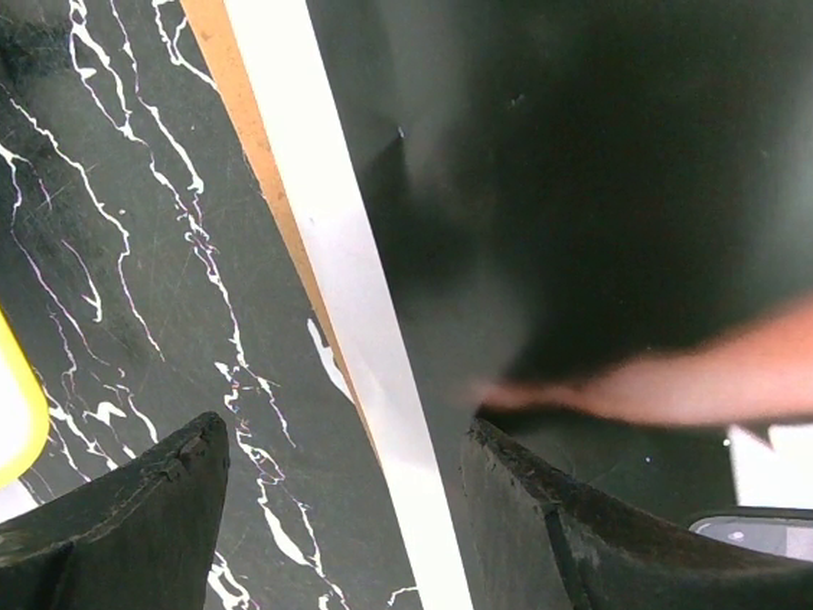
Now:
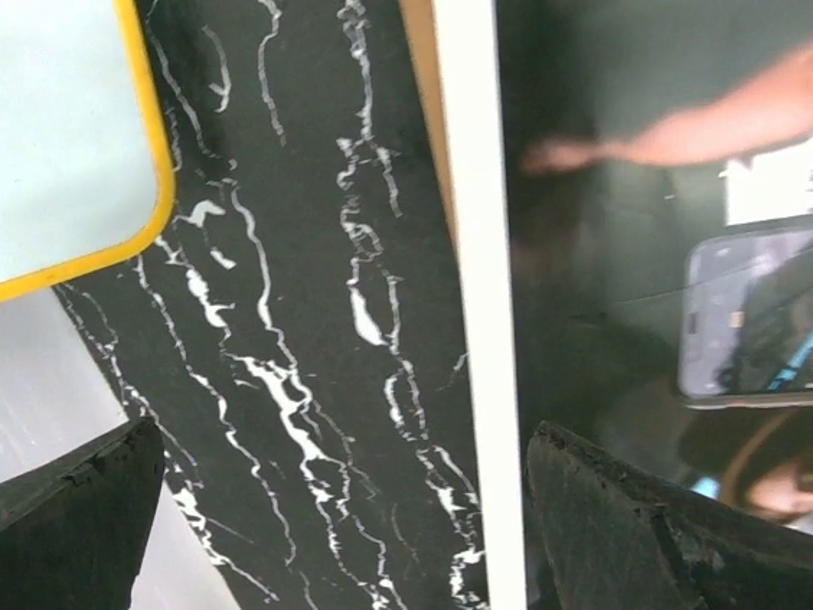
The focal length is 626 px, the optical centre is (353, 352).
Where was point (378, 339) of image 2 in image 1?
[301, 559]
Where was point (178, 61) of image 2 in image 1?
[47, 270]
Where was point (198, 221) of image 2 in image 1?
[104, 419]
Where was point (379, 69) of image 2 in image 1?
[241, 302]
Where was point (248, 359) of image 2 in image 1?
hidden
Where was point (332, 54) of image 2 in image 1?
[188, 276]
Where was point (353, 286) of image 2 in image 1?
[264, 504]
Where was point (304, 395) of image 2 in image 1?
[242, 593]
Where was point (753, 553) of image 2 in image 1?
on the gripper
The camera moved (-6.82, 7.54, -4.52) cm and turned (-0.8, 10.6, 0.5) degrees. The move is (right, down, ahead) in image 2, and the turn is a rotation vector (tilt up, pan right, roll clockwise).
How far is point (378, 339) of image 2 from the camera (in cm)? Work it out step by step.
Match in image 1: (301, 559)
Lens distortion: small
Corrected for the turn = (301, 559) rotated by (0.8, -10.6, -0.5) degrees = (184, 557)
Parallax in y = 557 - 339 = 218 px
Pixels from centre = 557 - 352 = 205 px
Depth = (focal length · move down - pixels from centre · move ahead) / parallax = (626 · 7.54 - 205 · (-4.52)) / 218 = (4720.04 - (-926.6)) / 218 = 5646.64 / 218 = 25.9 cm
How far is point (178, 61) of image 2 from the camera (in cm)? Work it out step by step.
Match in image 1: (47, 270)
Lens distortion: small
Corrected for the turn = (47, 270) rotated by (0.8, -10.6, -0.5) degrees = (-115, 254)
Parallax in x = -115 - 178 = -293 px
Pixels from centre = -115 - 353 = -468 px
Depth = (focal length · move right - pixels from centre · move ahead) / parallax = (626 · (-6.82) - (-468) · (-4.52)) / (-293) = (-4269.32 - 2115.36) / (-293) = -6384.68 / (-293) = 21.8 cm
